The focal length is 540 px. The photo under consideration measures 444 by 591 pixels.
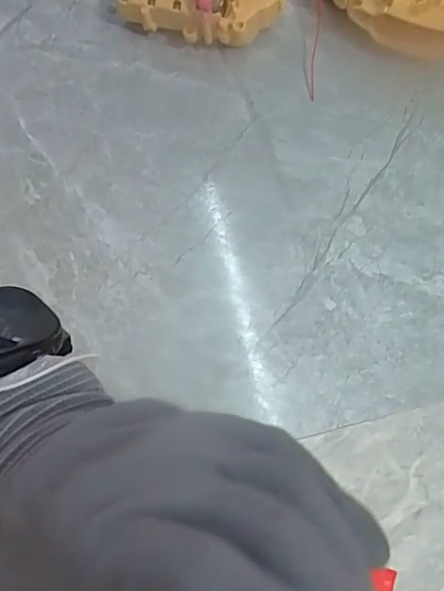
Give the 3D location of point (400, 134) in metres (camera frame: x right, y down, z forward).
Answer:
(0.108, -0.097, 0.324)

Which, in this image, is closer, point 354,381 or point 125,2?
point 354,381

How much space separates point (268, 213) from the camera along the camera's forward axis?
0.31 metres

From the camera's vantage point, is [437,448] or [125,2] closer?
[437,448]

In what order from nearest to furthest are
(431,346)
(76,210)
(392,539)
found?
(392,539)
(431,346)
(76,210)

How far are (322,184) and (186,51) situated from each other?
123 millimetres

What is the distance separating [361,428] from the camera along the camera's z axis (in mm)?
274

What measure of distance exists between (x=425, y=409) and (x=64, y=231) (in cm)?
21.8

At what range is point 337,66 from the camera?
34.2cm

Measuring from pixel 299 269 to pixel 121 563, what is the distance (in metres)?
0.20

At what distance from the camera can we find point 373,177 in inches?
12.51

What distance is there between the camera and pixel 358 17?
33.5cm

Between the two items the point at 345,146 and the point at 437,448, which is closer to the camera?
the point at 437,448

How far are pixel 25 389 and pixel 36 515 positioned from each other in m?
0.05

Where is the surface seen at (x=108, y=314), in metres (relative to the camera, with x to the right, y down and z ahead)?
(-0.062, 0.010, 0.297)

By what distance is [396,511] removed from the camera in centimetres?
26.0

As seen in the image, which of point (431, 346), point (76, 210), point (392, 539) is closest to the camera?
point (392, 539)

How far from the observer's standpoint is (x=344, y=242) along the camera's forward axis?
305 millimetres

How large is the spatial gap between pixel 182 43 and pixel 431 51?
0.15 m

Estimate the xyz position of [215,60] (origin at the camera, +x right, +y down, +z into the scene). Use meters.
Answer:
(-0.004, -0.147, 0.341)

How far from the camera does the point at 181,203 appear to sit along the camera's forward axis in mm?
318

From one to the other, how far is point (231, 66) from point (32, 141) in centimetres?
13.0

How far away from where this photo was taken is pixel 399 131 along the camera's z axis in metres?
0.33
